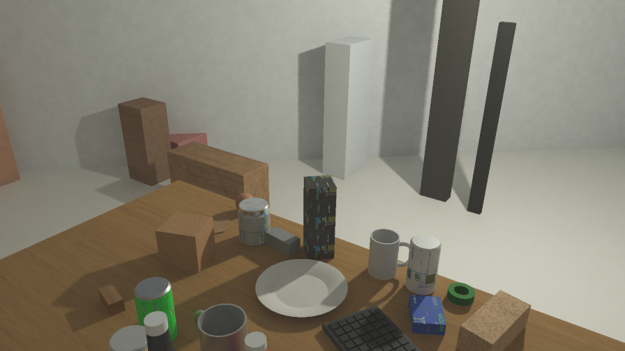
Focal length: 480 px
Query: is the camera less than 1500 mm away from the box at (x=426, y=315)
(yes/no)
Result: yes
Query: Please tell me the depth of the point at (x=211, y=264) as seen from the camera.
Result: ~1145 mm
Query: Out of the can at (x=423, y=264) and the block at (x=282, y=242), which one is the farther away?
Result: the block
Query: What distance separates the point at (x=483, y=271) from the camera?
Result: ~2435 mm
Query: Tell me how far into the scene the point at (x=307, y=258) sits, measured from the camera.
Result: ~1161 mm
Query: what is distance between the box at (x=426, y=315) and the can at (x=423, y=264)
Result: ~108 mm
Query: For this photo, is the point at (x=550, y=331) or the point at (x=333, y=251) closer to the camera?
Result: the point at (x=550, y=331)
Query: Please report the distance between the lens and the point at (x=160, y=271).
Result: ~1115 mm
